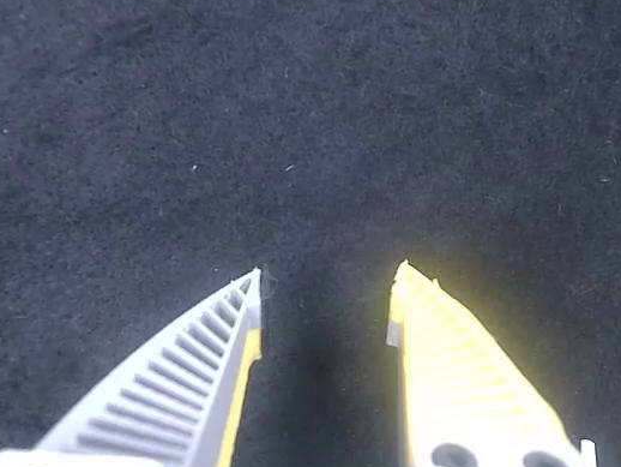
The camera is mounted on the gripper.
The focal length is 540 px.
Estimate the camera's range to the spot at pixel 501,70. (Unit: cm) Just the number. 16.4
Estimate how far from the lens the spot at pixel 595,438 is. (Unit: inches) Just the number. 7.1
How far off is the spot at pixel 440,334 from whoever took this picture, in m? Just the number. 0.108
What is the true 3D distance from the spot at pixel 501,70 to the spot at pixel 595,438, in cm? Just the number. 12.2
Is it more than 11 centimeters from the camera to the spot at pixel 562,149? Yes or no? Yes
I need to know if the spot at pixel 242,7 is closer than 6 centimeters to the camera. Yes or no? No
